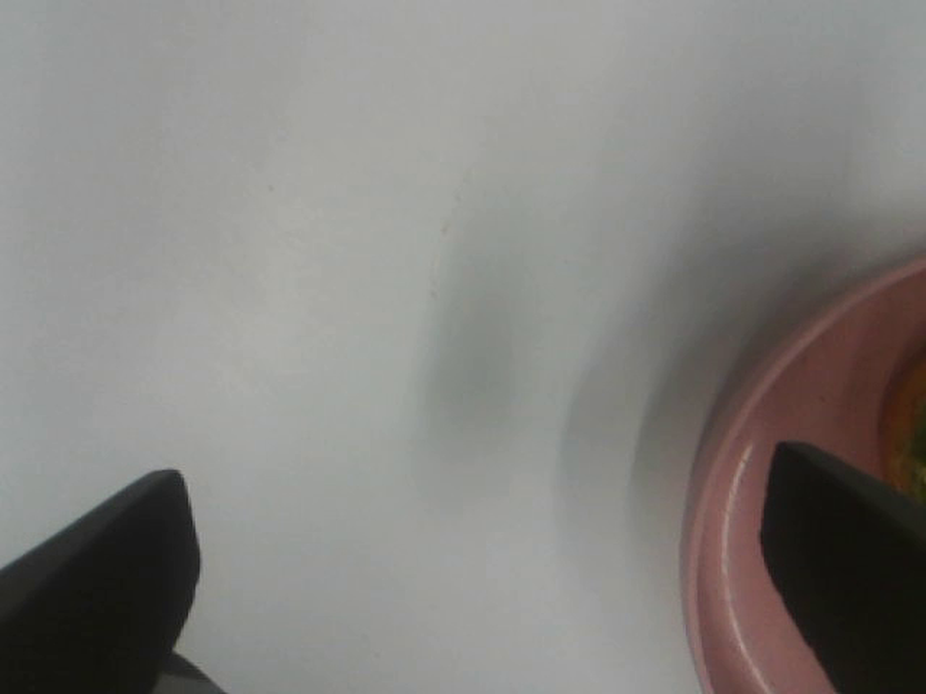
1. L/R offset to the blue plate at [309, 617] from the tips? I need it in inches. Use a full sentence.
I can't tell, because I don't see any blue plate.
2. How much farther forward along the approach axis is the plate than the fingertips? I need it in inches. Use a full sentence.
Along the gripper's pointing direction, the plate lies ahead of the fingertips by 4.3 inches.
